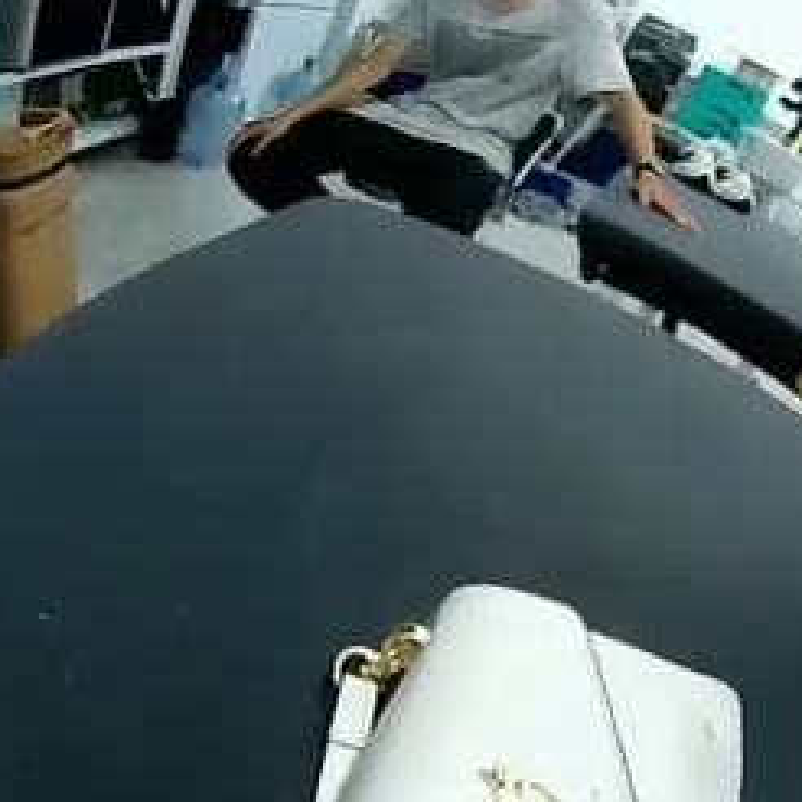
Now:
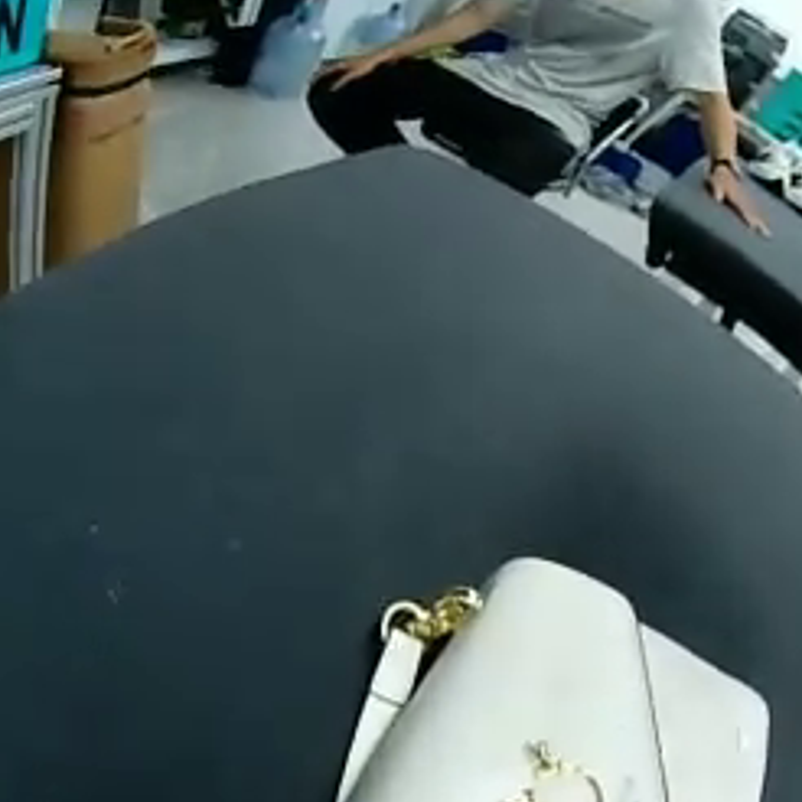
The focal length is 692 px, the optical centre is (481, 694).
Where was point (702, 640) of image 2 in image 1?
[661, 640]
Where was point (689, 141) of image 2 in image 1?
[611, 152]
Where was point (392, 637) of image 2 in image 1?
[345, 682]
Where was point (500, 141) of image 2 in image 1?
[423, 179]
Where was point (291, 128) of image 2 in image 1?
[220, 195]
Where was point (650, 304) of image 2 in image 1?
[589, 321]
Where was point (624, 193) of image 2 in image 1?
[557, 214]
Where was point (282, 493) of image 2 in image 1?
[227, 556]
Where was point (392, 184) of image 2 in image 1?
[312, 236]
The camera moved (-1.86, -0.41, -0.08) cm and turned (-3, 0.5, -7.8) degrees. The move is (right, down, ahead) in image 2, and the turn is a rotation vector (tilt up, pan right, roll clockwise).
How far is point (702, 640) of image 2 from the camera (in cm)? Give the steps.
In image 1: (661, 640)
Lens distortion: too large to triangulate
Estimated depth ~ 37.3 cm
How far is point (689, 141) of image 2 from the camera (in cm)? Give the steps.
In image 1: (611, 152)
Lens distortion: too large to triangulate
Estimated depth ~ 304.0 cm
